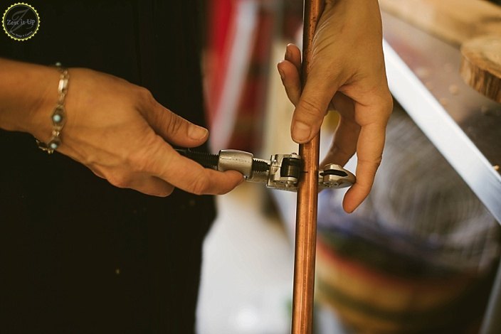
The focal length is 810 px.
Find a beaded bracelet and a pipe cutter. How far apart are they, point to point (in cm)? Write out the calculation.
Beaded bracelet: at (57, 113), depth: about 53.2 cm
Pipe cutter: at (271, 169), depth: about 58.1 cm
Gap in the image plane: about 14.6 cm
Depth gap = 58.1 - 53.2 = 4.9 cm
Total distance = sqrt(gap in the image plane^2 + depth gap^2) = sqrt(14.6^2 + 4.9^2) = 15.4 cm
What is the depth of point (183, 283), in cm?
72.6
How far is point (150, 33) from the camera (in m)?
0.629
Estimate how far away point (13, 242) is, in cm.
62.8
